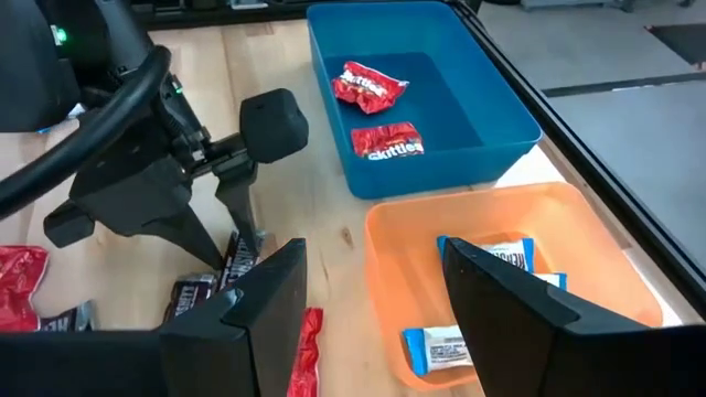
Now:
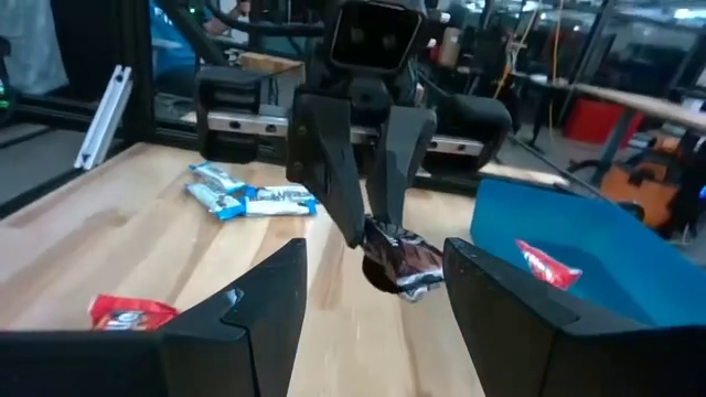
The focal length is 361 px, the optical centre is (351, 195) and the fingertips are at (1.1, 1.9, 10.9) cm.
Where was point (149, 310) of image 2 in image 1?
[2, 254]
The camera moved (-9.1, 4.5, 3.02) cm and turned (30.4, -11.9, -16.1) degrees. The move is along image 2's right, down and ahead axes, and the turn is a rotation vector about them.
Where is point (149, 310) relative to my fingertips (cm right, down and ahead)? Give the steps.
In image 1: (2, 254)
Lens distortion: small
Without the rotation = (2, 254) rotated by (-30.4, 11.9, 16.1) degrees = (55, 356)
Shift in x = 55 - 149 = -94 px
Pixels from centre = 55 - 351 = -296 px
Depth = (focal length * move right - pixels from centre * move ahead) / shift = (361 * (-9.1) - (-296) * 3.02) / (-94) = (-3285.1 - (-893.92)) / (-94) = -2391.18 / (-94) = 25.4 cm
Right of the camera ≈ -14.4 cm
Down from the camera ≈ 8.2 cm
From the fingertips = (right, down, depth) - fingertips = (-14.4, 8.2, 25.4) - (1.1, 1.9, 10.9) = (-15.5, 6.3, 14.5) cm
Is that point where the fingertips would close? no
